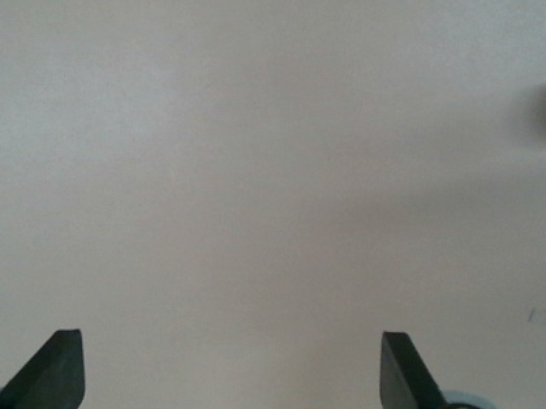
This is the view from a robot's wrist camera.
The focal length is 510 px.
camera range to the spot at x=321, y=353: 0.67 m
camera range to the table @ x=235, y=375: 0.67 m
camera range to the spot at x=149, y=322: 0.65 m
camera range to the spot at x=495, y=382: 0.68 m
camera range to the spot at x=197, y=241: 0.64 m
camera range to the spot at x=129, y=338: 0.66 m
